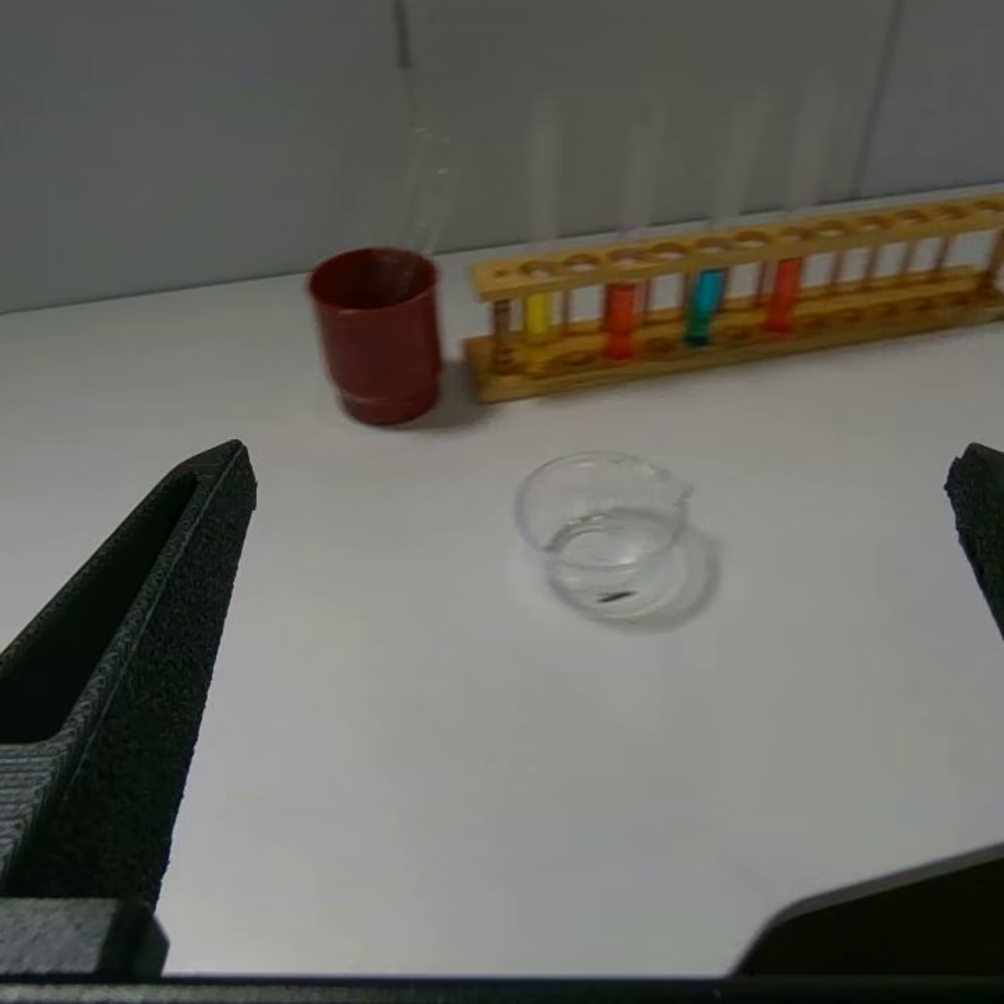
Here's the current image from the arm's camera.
the dark red cup seen at (374, 283) how wide
Answer:
Approximately 69 millimeters.
The dark red cup seen at (374, 283) is how far from the camera?
Answer:
Close to 578 millimeters.
Give the true size of the dark red cup seen at (374, 283) along its longest axis.
Answer:
Somewhere around 111 millimeters.
